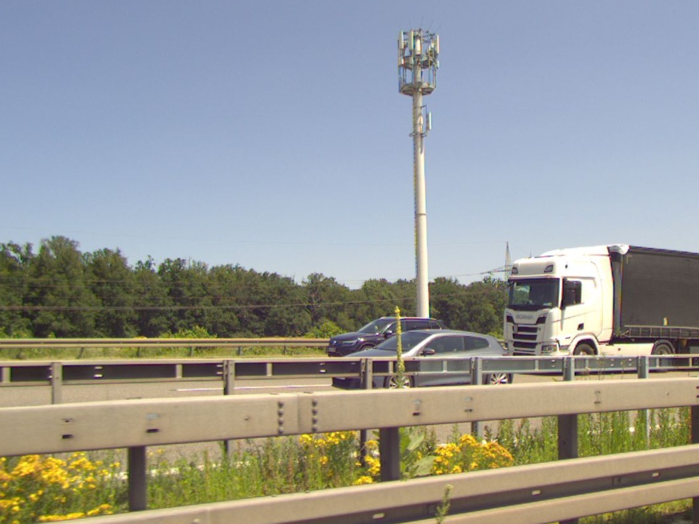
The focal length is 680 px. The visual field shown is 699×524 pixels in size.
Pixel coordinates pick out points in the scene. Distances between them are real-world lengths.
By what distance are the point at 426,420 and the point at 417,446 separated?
8.91ft

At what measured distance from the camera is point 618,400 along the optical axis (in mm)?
4216

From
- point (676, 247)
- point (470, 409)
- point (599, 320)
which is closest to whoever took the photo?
point (470, 409)

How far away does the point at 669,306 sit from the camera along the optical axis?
23167mm

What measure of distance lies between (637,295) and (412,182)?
5758 centimetres

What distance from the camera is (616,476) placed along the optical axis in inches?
153

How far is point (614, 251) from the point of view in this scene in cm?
2224

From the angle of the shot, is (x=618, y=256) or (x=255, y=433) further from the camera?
(x=618, y=256)

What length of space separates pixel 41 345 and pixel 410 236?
5509 centimetres

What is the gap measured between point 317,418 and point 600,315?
20114 millimetres

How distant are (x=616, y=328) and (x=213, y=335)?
49.5 ft

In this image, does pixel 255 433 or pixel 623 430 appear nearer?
pixel 255 433

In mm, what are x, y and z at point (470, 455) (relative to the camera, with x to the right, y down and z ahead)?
(1058, 1620, 5815)

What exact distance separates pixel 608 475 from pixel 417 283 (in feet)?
244

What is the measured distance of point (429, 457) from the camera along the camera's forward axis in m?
4.93

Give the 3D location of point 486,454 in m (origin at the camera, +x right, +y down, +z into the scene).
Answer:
(1.18, 1.60, 5.77)

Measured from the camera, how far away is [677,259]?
2347 centimetres

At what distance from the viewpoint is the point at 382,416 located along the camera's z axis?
3.37 m

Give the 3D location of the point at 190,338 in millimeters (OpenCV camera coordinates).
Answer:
(-6193, 2897, 26765)

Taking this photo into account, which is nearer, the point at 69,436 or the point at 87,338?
the point at 69,436

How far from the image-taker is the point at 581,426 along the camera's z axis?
683cm

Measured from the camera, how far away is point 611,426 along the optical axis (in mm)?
6913

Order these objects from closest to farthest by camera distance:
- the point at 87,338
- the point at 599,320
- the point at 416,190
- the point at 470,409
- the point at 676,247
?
the point at 470,409
the point at 599,320
the point at 676,247
the point at 87,338
the point at 416,190
